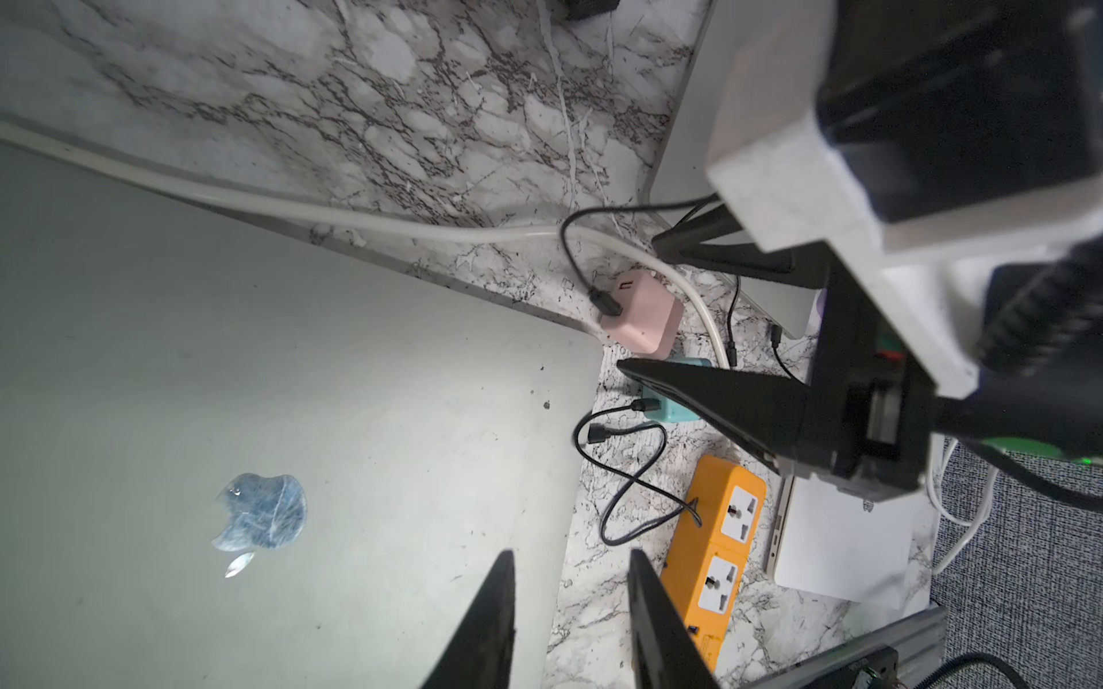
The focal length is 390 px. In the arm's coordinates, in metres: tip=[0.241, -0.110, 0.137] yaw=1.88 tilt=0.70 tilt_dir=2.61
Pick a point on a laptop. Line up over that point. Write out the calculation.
Laptop: at (840, 544)
Where the gripper would land: (443, 456)
Gap right in the image ≈ 0.403 m
Gap up in the image ≈ -0.146 m
Image right, in the arm's axes = (cos(yaw), sin(yaw)) = (cos(1.88), sin(1.88)) = (-0.304, 0.953)
Image up, in the arm's axes = (-sin(yaw), cos(yaw)) = (-0.953, -0.304)
Move = gap right × image right + gap up × image up = 0.403 × (-0.304, 0.953) + (-0.146) × (-0.953, -0.304) = (0.017, 0.428) m
Target = tip + move = (0.241, -0.110) + (0.017, 0.428) = (0.258, 0.318) m
Distance to move = √(0.017² + 0.428²) = 0.428 m
Lined up to begin with (within 0.02 m)? 0.428 ≥ 0.02, so no
